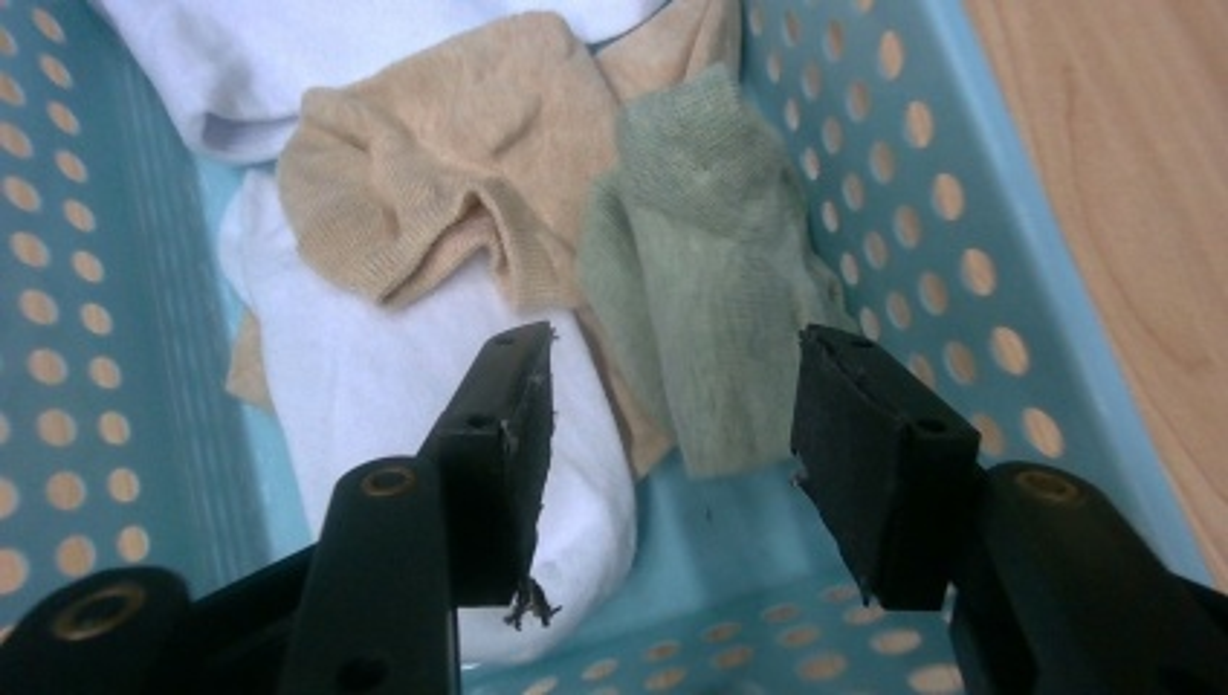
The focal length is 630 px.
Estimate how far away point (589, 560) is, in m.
0.154
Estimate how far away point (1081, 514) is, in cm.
6.3
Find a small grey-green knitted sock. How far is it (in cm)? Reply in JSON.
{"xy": [739, 285], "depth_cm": 13.0}
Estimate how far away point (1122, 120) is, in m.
0.190
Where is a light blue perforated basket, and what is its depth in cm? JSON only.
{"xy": [146, 479], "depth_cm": 16.5}
